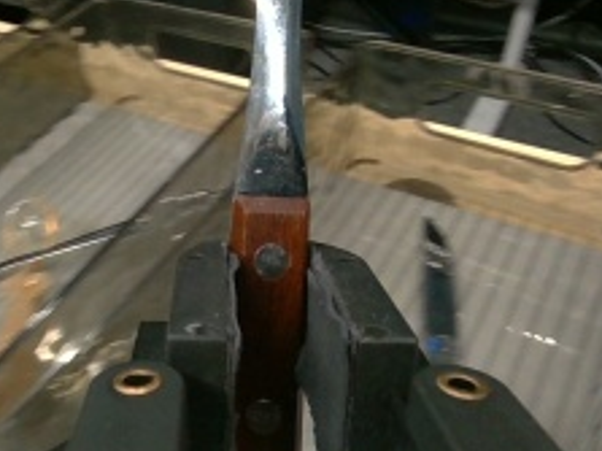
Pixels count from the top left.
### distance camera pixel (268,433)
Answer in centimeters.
Approximately 8.6cm

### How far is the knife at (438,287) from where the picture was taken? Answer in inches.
Approximately 11.6in

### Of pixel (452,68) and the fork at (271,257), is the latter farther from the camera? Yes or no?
No

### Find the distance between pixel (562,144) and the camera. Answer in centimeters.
Approximately 30.3cm

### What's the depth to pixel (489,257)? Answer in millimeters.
Approximately 310mm

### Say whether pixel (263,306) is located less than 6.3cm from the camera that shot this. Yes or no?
No

